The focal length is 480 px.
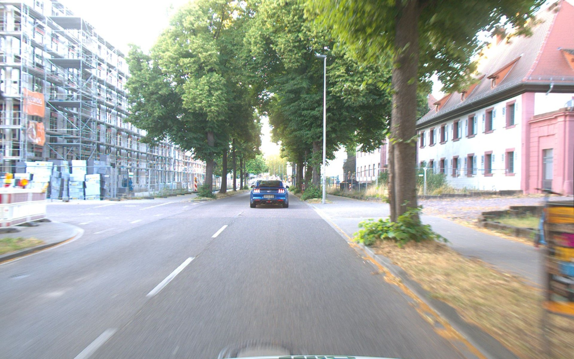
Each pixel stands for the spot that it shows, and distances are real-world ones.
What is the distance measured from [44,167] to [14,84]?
6319mm

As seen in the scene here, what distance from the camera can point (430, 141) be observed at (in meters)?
48.1

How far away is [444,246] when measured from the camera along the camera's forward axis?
9.31 metres

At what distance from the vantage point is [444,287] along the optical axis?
6234mm

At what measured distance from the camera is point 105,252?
9667mm

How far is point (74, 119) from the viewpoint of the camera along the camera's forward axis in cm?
4418

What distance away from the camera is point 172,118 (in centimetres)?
3763

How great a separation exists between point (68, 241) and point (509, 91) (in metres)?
28.4

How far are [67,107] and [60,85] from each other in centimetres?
242

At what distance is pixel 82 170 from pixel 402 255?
31.3m

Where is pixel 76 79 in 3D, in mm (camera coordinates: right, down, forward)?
(-19781, -8498, 44265)

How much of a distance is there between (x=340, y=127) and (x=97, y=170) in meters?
17.9

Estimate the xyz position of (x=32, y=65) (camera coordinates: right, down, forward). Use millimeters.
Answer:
(-19590, -7997, 36437)

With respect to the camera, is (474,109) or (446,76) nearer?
(446,76)

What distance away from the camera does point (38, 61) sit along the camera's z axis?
37312 millimetres

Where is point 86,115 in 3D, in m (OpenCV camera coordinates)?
(-18.64, -5.27, 43.85)

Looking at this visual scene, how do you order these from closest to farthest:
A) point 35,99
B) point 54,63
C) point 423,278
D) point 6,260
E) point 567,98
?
point 423,278 < point 6,260 < point 567,98 < point 35,99 < point 54,63

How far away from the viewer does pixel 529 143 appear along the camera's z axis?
96.6ft

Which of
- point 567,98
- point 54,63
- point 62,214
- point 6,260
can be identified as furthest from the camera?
point 54,63

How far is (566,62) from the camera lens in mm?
30670

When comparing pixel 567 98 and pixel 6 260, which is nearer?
pixel 6 260

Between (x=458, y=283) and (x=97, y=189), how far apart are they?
32.2 metres
